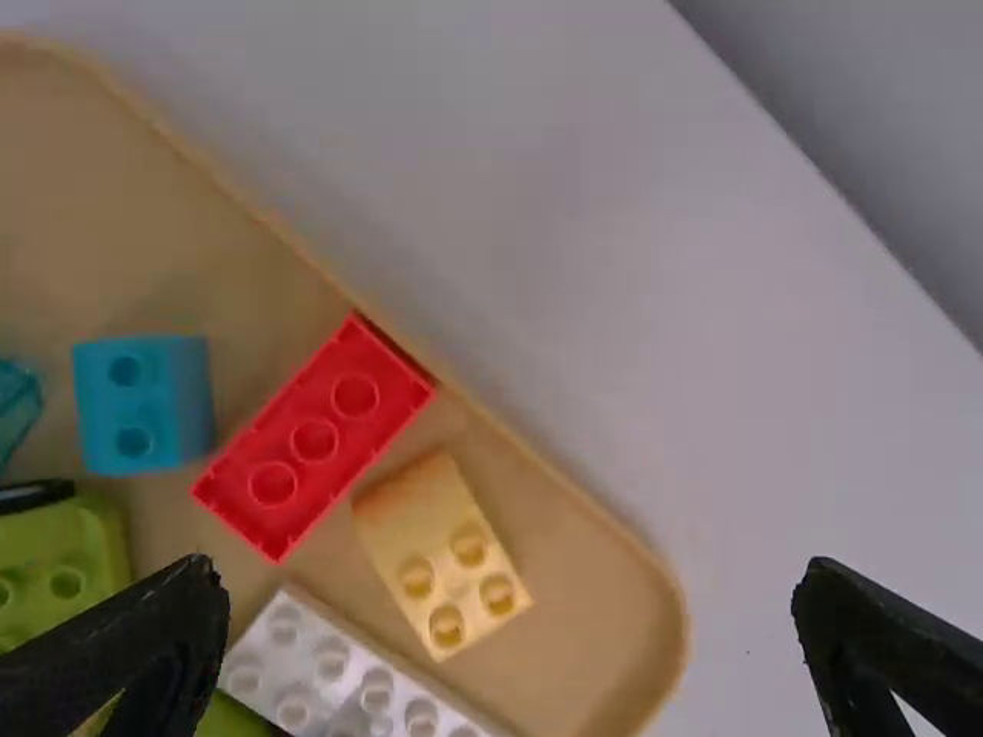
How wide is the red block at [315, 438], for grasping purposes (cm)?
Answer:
3.2 cm
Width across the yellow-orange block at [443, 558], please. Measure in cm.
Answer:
3.4 cm
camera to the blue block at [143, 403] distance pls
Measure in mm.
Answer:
145 mm
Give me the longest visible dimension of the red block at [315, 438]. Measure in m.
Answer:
0.067 m
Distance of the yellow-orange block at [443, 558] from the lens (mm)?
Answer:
172 mm
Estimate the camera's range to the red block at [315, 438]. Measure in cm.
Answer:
16.8 cm
